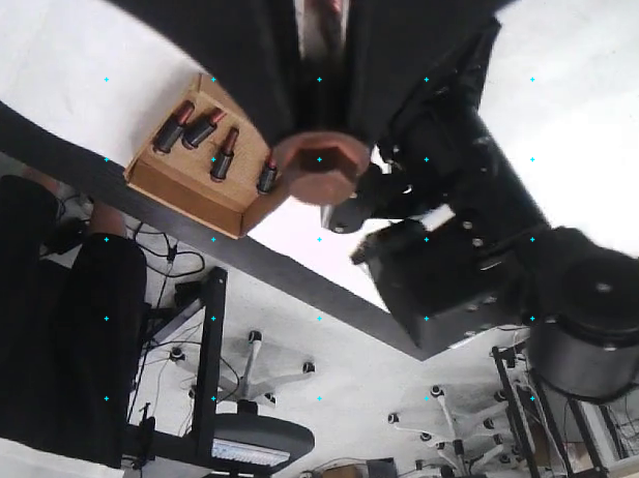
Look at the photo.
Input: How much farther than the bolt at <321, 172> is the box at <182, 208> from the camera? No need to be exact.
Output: Approximately 53 cm
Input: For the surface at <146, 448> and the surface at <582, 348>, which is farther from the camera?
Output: The surface at <146, 448>
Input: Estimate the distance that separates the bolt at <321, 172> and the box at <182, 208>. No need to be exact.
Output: Approximately 56 cm
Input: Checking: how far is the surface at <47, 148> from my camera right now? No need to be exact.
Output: Approximately 60 cm
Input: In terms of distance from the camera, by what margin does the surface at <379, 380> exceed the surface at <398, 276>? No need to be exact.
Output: Approximately 221 cm
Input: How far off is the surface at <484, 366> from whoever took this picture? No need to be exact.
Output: Approximately 248 cm
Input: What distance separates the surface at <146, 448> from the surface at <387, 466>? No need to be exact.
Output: Approximately 256 cm
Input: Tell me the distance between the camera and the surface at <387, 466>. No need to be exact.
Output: Approximately 339 cm
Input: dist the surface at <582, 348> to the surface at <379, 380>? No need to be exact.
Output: Approximately 235 cm
